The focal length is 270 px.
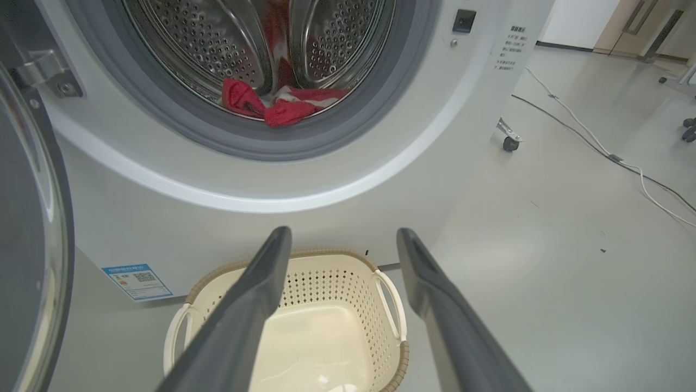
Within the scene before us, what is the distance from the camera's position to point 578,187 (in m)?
0.85

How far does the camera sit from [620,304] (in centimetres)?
54.0

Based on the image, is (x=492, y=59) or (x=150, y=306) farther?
(x=150, y=306)

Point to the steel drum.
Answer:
(206, 43)

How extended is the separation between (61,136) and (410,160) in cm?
36.9

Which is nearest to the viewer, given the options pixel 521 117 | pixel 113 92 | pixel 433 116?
pixel 113 92

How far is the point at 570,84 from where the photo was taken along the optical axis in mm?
1669

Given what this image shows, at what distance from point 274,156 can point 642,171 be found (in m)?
1.38

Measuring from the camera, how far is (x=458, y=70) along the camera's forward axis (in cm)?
29.5

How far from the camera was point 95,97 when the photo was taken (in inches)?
9.31

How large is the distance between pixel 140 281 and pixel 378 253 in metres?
0.39

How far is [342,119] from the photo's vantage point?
1.038 feet

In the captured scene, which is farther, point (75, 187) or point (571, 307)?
point (571, 307)

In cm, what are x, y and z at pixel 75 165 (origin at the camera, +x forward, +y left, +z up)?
(25.6, 27.3, 2.7)

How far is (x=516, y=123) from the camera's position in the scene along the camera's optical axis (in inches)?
45.99

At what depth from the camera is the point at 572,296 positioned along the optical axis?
55.0 centimetres

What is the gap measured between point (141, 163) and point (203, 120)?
8.7 centimetres

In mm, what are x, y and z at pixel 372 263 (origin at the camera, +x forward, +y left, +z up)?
(391, -37, -106)
